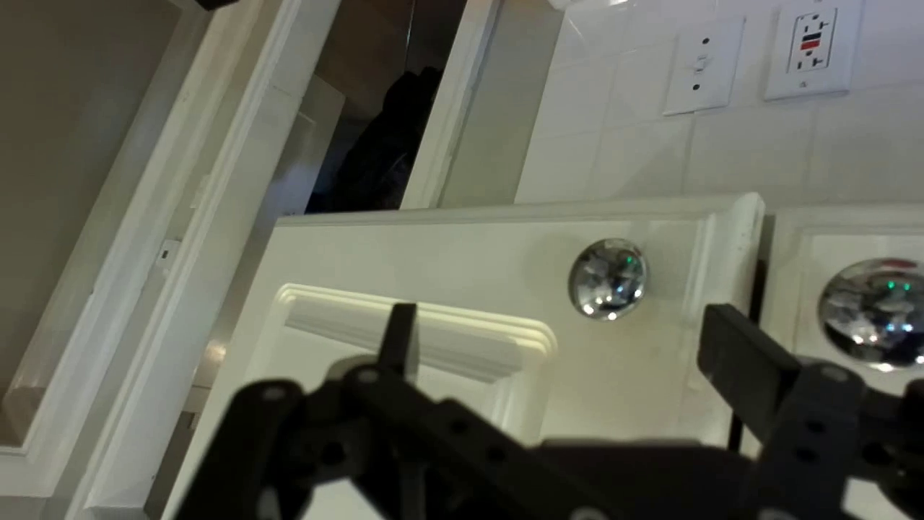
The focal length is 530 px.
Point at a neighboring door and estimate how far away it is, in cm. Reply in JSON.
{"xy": [800, 266], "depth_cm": 17.6}
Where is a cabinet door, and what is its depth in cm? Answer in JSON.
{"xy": [628, 368], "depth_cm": 19.0}
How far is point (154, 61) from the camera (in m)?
2.769
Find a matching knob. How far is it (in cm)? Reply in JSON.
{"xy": [877, 313], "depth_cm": 14.6}
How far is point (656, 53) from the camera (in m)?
0.654
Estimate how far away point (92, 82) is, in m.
2.545
